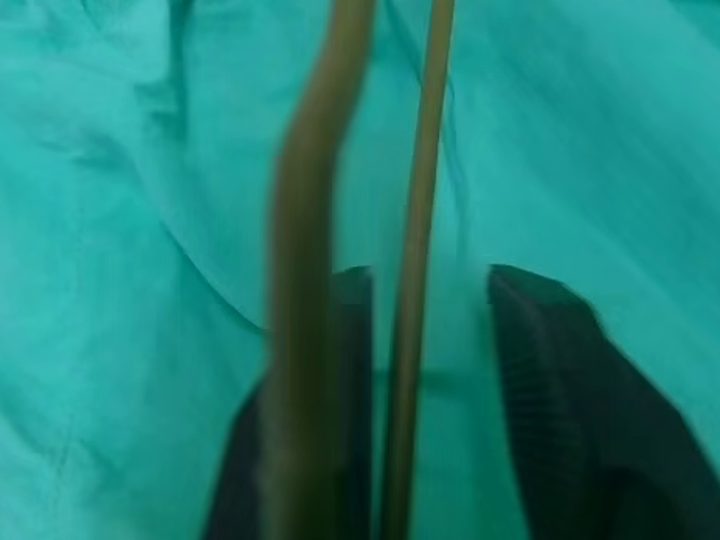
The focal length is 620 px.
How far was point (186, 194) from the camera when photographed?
14.5cm

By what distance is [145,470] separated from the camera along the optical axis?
0.406 feet

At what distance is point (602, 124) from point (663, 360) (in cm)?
4.7

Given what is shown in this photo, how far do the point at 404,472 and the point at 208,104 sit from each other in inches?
4.18

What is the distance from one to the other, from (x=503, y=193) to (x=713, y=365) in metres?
0.051

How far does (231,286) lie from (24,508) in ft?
0.194

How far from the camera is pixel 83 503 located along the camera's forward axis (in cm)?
12.3

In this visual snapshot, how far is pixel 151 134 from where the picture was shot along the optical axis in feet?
0.499

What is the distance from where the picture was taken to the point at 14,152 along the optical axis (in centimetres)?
15.6

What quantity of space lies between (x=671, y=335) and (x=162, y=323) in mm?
102

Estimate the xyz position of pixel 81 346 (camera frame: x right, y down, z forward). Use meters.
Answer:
(-0.060, 0.017, 0.136)

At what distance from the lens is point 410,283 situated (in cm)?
11.6

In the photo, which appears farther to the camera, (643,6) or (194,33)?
(194,33)

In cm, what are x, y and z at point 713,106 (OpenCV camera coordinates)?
(6.8, -3.2, 11.4)

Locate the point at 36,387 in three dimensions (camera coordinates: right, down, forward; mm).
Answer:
(-70, 25, 135)

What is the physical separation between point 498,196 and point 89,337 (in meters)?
0.094

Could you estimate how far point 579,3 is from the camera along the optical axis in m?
0.127

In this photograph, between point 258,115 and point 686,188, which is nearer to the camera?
point 686,188

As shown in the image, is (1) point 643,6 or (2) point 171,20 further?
(2) point 171,20

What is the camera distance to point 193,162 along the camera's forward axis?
149 millimetres

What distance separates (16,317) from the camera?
142 millimetres
